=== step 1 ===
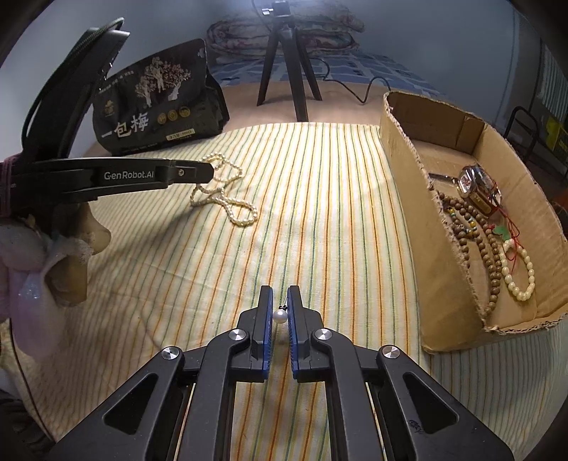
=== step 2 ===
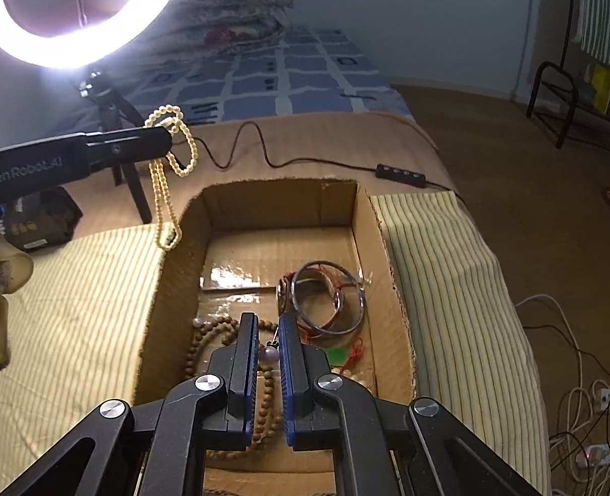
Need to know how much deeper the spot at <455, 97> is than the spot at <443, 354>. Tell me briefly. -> Close to 1165 mm.
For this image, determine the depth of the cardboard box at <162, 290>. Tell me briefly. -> The depth is 225 mm.
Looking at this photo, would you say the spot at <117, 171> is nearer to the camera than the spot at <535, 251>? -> yes
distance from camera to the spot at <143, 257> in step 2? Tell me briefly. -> 317 mm.
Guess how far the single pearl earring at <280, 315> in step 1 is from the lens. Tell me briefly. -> 119 mm, roughly.
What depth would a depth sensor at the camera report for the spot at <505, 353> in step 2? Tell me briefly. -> Maybe 239 mm.
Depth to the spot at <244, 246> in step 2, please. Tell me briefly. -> Roughly 315 mm from the viewpoint.
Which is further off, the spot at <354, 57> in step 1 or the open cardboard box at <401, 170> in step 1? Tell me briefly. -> The spot at <354, 57> in step 1 sits farther back.
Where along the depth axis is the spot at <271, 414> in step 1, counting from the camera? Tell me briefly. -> 94 mm, roughly.
